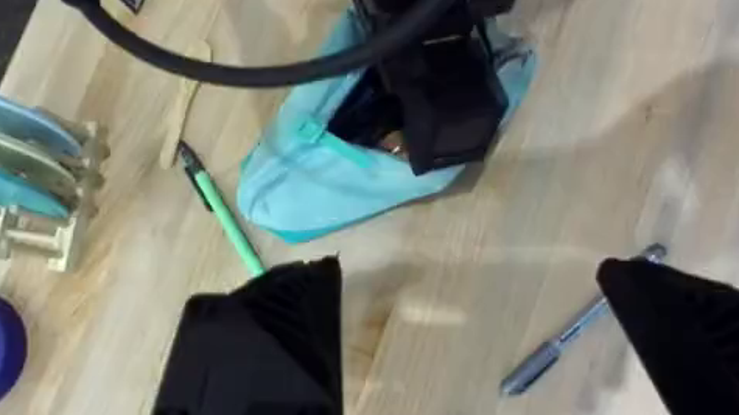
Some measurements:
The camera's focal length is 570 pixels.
Input: depth of point 83,148
Output: Estimated at 46.0 cm.
Input: depth of point 134,22
Output: Estimated at 49.4 cm.
Input: depth of point 703,70
Output: Estimated at 41.3 cm.
Input: depth of point 385,268
Output: Estimated at 41.9 cm.
Input: depth of point 111,219
Output: Estimated at 46.1 cm.
